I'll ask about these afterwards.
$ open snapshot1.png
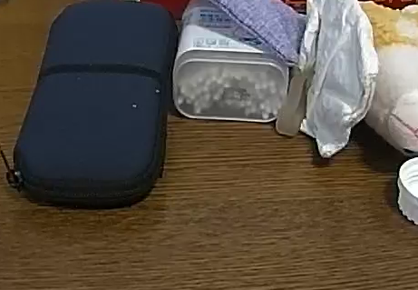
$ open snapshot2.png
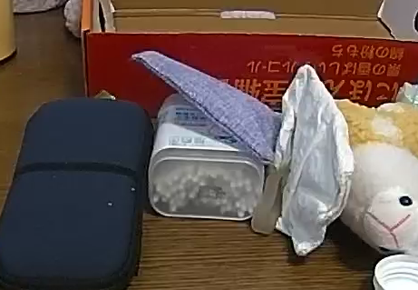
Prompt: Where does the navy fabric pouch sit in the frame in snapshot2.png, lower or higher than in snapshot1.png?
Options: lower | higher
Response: lower

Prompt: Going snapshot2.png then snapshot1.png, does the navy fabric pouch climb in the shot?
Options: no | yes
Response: yes

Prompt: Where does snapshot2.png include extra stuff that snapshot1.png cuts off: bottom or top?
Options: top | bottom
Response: top

